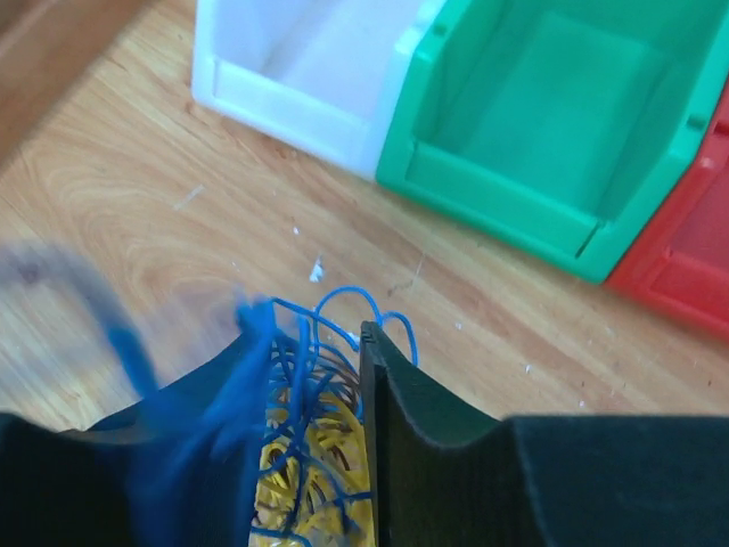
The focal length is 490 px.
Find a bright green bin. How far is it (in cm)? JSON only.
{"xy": [559, 94], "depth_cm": 29.1}
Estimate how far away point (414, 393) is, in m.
0.089
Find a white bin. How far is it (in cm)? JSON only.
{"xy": [302, 62], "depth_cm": 31.8}
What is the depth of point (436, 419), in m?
0.076
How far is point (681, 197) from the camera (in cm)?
19.5
